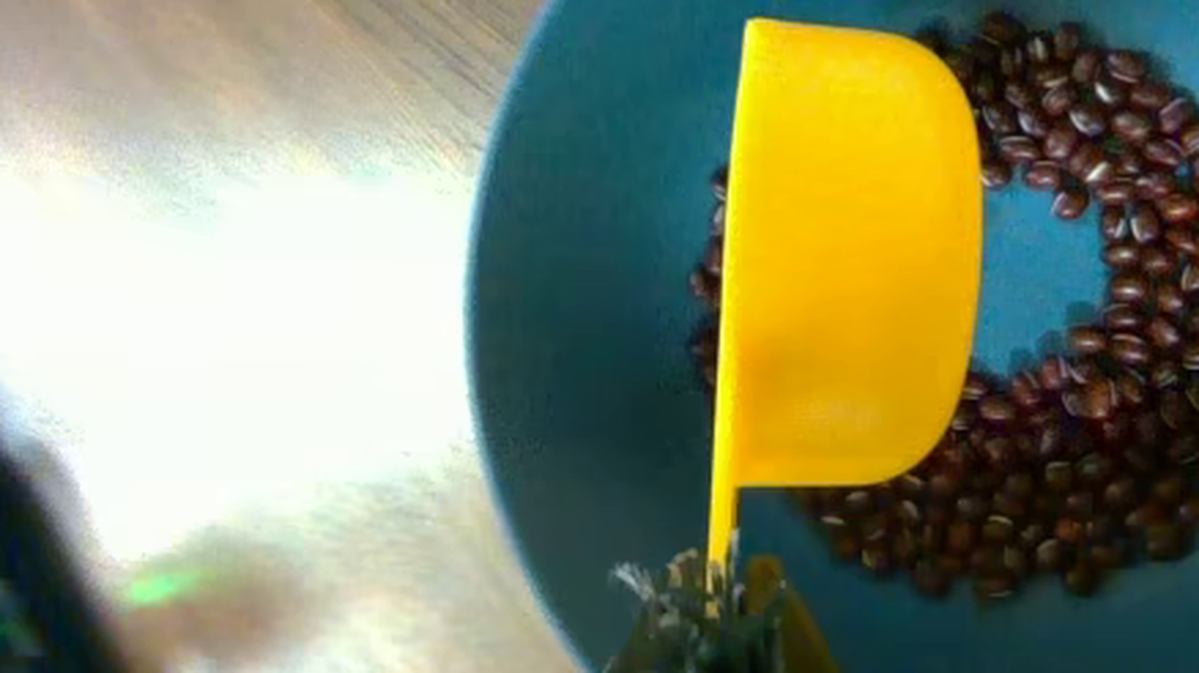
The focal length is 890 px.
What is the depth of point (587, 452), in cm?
17.7
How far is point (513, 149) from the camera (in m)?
0.17
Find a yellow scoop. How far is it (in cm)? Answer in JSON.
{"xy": [855, 203], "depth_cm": 10.1}
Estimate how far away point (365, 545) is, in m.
0.33
